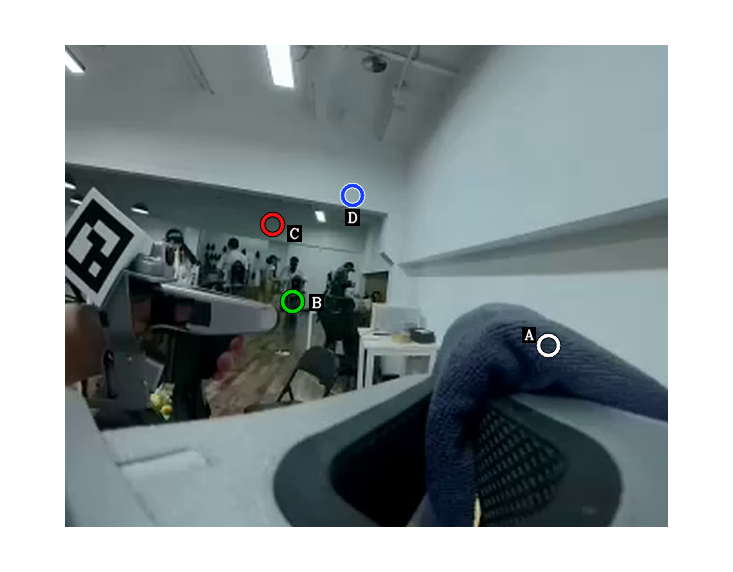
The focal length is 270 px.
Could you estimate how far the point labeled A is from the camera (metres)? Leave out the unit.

0.07

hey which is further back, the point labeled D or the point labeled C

point labeled C

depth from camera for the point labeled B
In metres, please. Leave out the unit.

4.92

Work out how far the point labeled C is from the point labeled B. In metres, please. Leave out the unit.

1.34

